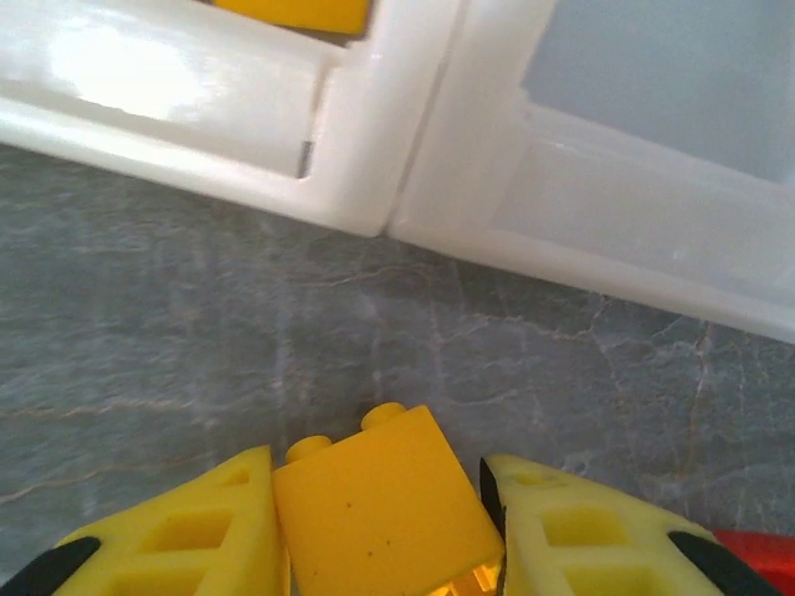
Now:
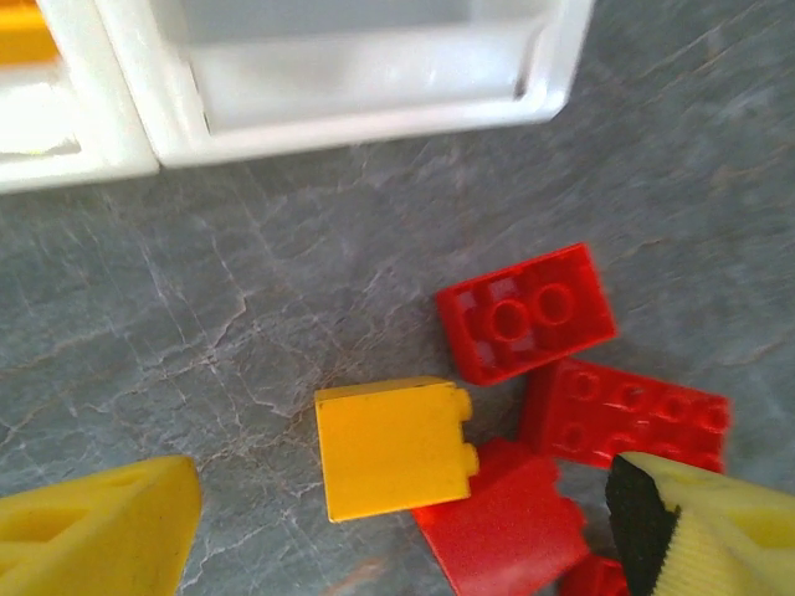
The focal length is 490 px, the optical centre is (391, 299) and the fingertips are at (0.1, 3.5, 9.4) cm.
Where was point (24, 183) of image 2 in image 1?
[200, 182]
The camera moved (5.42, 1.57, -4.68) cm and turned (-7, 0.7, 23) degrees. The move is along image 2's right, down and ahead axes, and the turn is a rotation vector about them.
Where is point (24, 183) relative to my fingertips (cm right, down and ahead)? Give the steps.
Same point in image 1: (200, 182)
Lens distortion: small
Corrected for the turn = (200, 182) rotated by (7, -0.7, -23) degrees = (144, 207)
Parallax in x = 144 − 24 = 120 px
Pixels from centre = 144 − 391 = -247 px
Depth = (focal length × move right − pixels from centre × move ahead) / parallax = (490 × 5.42 − (-247) × (-4.68)) / 120 = (2655.8 − 1155.96) / 120 = 1499.84 / 120 = 12.5 cm
Right of the camera = (x − centre x) × depth / focal length = (24 − 391) × 12.5 / 490 = -9.4 cm
Down from the camera = (y − centre y) × depth / focal length = (183 − 299) × 12.5 / 490 = -3.0 cm
Offset = (right, down, depth) − fingertips = (-9.4, -3.0, 12.5) − (0.1, 3.5, 9.4) = (-9.5, -6.5, 3.1) cm
Would closing now pinch that exact spot? no
